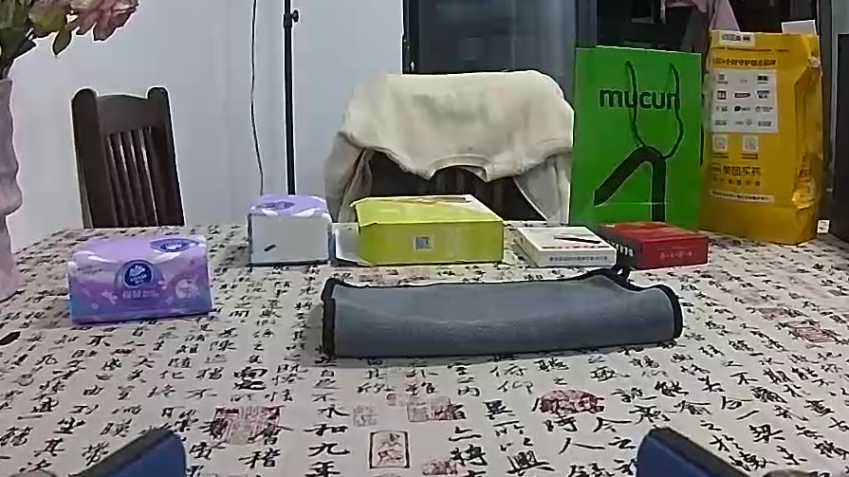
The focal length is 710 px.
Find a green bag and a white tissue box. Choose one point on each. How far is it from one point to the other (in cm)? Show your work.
Green bag: at (636, 151), depth ≈ 96.8 cm
White tissue box: at (287, 229), depth ≈ 84.3 cm
Gap in the image plane ≈ 48.4 cm
Depth gap = 96.8 - 84.3 = 12.5 cm
Total distance = √(gap in the image plane² + depth gap²) = √(48.4² + 12.5²) = 50.0 cm
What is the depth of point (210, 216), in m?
1.920
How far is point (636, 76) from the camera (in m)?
0.942
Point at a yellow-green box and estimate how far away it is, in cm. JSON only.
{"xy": [430, 229], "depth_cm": 84.6}
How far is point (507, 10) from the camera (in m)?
2.465
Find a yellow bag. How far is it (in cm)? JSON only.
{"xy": [765, 137], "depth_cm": 94.5}
